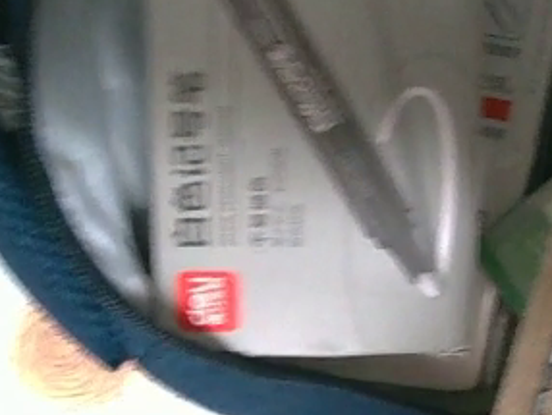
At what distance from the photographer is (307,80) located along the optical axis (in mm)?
186

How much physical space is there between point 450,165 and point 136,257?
83 millimetres

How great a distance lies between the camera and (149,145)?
18.9cm

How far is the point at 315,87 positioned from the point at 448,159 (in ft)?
0.13

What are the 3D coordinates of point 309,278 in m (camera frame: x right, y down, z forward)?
(0.009, 0.019, 0.194)

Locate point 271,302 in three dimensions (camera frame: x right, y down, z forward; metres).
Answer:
(-0.001, 0.024, 0.194)

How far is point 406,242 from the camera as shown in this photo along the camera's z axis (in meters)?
0.19

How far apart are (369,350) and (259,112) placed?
0.226ft

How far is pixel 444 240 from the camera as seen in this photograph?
19.4 cm

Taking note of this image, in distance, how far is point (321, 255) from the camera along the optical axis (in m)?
0.19

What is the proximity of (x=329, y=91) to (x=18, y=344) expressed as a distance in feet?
0.41

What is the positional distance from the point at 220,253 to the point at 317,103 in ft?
0.15

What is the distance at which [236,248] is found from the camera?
0.19 m

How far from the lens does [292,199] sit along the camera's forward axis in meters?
0.19

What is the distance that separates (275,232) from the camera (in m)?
0.19

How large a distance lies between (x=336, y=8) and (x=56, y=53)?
0.219 ft

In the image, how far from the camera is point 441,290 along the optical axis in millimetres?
196

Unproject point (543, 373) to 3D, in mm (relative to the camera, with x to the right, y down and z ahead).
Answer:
(55, 34, 149)
